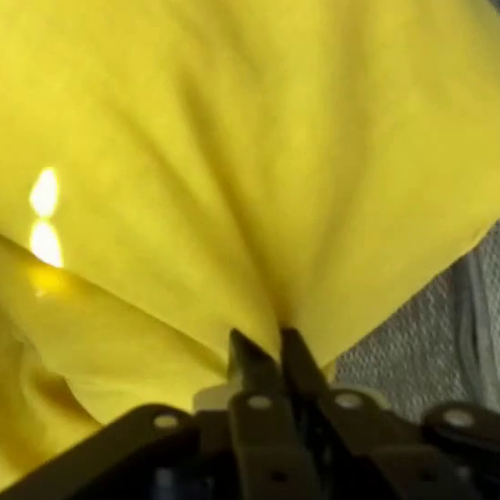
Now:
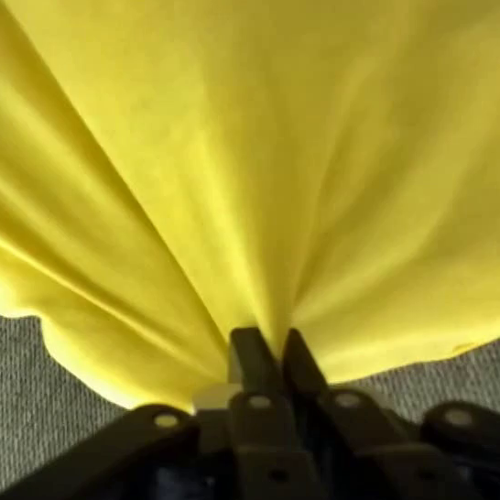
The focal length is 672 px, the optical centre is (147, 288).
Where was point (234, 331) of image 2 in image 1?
moved
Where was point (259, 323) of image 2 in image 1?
moved
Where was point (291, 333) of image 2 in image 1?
moved
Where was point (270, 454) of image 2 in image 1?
on the gripper
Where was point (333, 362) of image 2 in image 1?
moved
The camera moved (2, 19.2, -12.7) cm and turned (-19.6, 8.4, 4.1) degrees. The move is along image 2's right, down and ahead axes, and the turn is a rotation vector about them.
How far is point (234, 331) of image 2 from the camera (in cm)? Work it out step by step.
Match in image 1: it moved, so can't triangulate
Depth ≈ 16.0 cm
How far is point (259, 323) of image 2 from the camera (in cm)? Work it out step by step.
Match in image 1: it moved, so can't triangulate
Depth ≈ 15.9 cm
